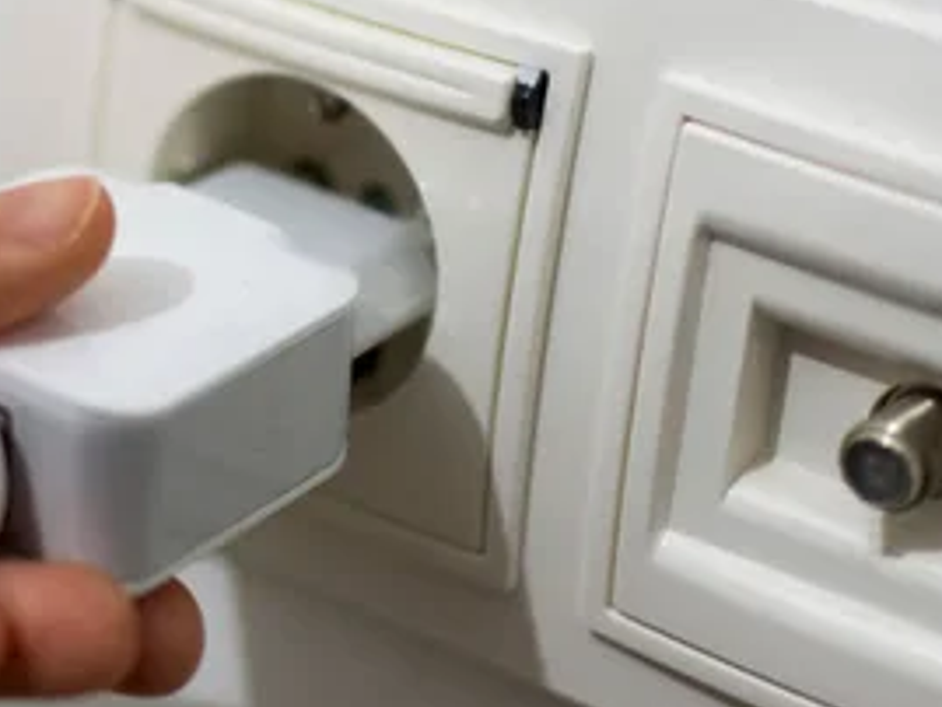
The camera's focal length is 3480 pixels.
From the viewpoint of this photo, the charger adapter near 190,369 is 350 millimeters away.
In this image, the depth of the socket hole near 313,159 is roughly 408 millimeters.
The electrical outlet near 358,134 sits 403 millimeters from the camera.
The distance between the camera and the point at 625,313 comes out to 366 millimeters.
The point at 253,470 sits 359 millimeters from the camera.
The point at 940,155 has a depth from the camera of 343 millimeters.
